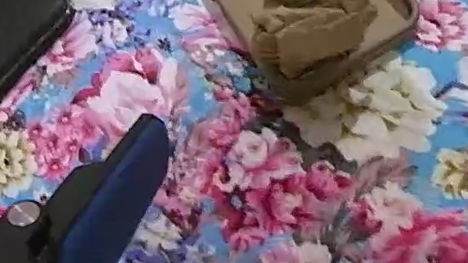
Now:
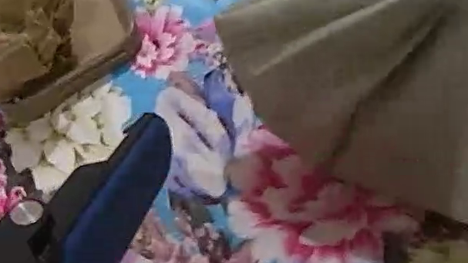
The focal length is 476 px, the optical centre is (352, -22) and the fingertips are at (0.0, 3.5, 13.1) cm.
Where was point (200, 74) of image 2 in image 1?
out of view
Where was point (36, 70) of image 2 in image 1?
[353, 42]
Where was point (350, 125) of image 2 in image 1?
out of view
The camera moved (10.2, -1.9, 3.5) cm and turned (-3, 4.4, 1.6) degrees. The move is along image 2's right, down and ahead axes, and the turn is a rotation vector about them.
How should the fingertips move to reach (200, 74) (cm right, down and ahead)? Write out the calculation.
Same point in image 1: out of view, so can't triangulate
Estimated depth ≈ 16.7 cm
Right of the camera ≈ -5.6 cm
Down from the camera ≈ 3.5 cm
From the fingertips = (right, down, depth) − fingertips = (-5.6, 3.5, 16.7) − (0.0, 3.5, 13.1) = (-5.6, 0.0, 3.6) cm
Would closing now pinch that exact spot? no
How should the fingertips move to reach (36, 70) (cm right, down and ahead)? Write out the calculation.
Same point in image 1: (353, 42)
Lens distortion: too large to triangulate
Estimated depth ≈ 14.3 cm
Right of the camera ≈ -11.5 cm
Down from the camera ≈ 3.3 cm
From the fingertips = (right, down, depth) − fingertips = (-11.5, 3.3, 14.3) − (0.0, 3.5, 13.1) = (-11.5, -0.2, 1.2) cm
Would closing now pinch that exact spot? no
